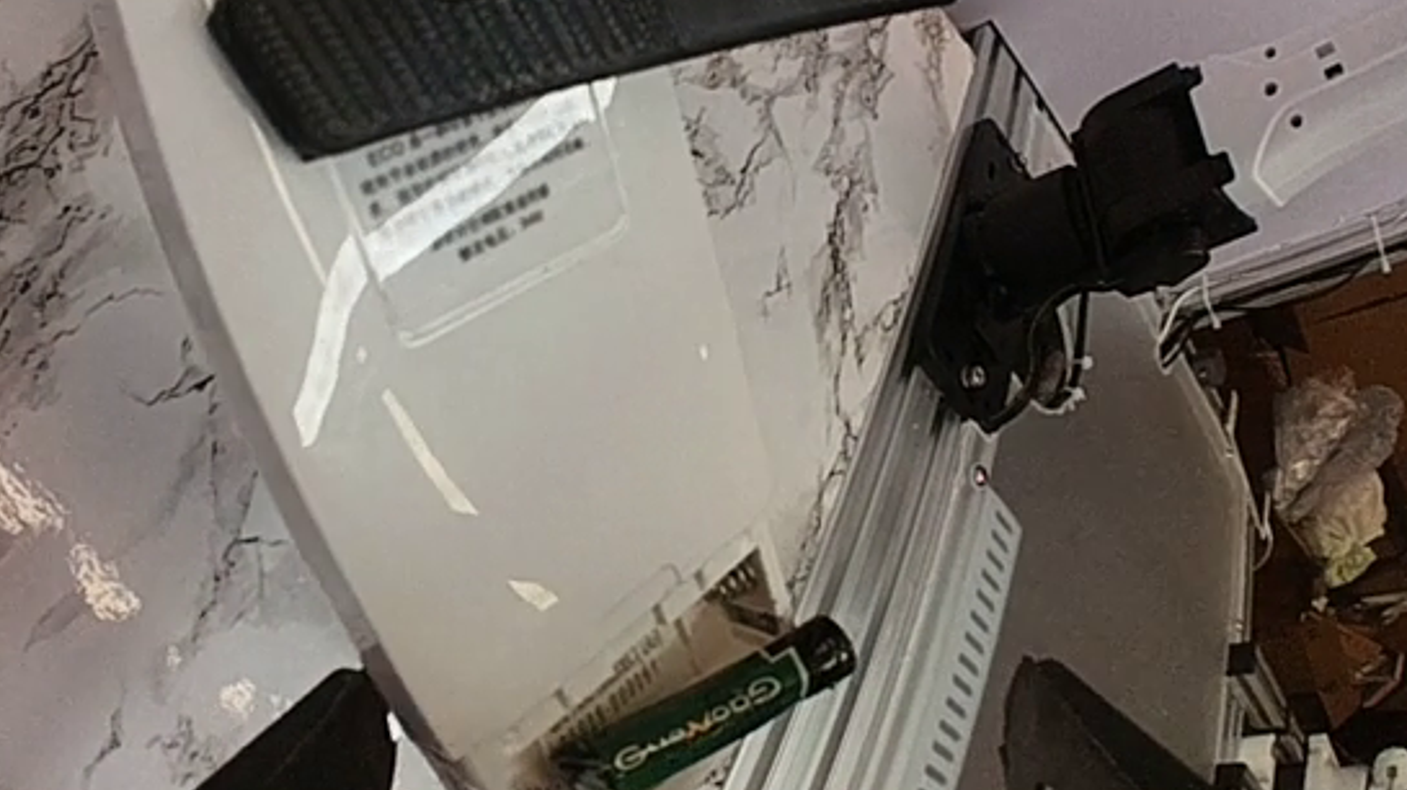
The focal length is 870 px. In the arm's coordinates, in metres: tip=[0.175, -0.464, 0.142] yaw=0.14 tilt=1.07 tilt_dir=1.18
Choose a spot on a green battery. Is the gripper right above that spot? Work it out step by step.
Green battery: at (657, 742)
Spot straight below the gripper: (655, 718)
Gap right in the image ≈ 0.001 m
Gap up in the image ≈ -0.003 m
Image right, in the arm's axes = (cos(yaw), sin(yaw)) = (cos(0.14), sin(0.14)) = (0.990, 0.140)
Image up, in the arm's axes = (-sin(yaw), cos(yaw)) = (-0.140, 0.990)
Move = gap right × image right + gap up × image up = 0.001 × (0.990, 0.140) + (-0.003) × (-0.140, 0.990) = (0.001, -0.003) m
Goal = tip + move = (0.175, -0.464) + (0.001, -0.003) = (0.176, -0.467) m
Distance to move = √(0.001² + (-0.003)²) = 0.003 m
Lined up (within 0.02 m)? 0.003 < 0.02, so yes
